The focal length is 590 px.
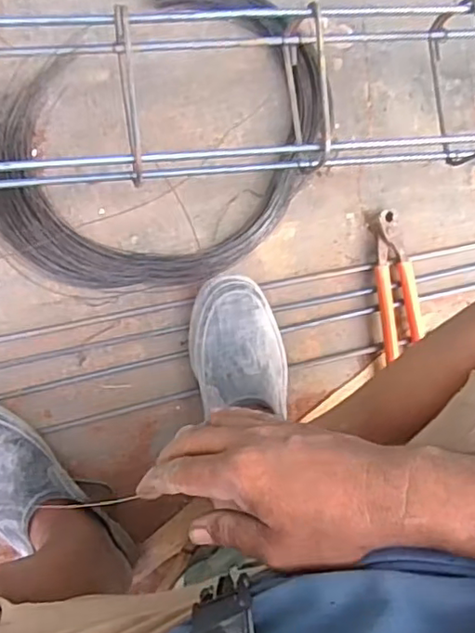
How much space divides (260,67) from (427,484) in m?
0.617

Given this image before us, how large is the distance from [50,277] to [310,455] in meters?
0.484

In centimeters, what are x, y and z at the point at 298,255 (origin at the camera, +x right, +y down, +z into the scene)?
(7.5, -7.5, 76.9)

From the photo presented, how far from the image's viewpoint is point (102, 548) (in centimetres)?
63.6

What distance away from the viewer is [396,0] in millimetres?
816

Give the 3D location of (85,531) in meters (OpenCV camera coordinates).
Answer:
(-0.167, 0.237, 0.624)

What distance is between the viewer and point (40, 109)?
731 mm

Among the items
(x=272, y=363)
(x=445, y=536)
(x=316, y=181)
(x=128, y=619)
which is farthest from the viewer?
(x=316, y=181)

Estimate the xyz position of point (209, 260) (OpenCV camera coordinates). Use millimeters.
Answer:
(-36, -67, 735)

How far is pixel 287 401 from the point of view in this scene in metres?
0.725

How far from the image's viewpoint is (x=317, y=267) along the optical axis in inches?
30.28

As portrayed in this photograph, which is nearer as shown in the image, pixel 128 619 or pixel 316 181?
pixel 128 619

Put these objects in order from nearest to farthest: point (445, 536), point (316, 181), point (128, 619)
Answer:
point (445, 536) < point (128, 619) < point (316, 181)

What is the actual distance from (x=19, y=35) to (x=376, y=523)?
705 millimetres

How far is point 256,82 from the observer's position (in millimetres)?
782

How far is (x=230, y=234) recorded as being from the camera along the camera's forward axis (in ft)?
2.456

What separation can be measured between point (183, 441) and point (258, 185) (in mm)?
449

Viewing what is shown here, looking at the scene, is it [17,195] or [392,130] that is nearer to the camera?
[17,195]

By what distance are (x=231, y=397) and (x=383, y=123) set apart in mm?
406

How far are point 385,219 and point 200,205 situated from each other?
8.96 inches

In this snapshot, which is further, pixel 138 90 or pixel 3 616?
pixel 138 90

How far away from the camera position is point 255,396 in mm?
654

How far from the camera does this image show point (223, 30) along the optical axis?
0.777 meters
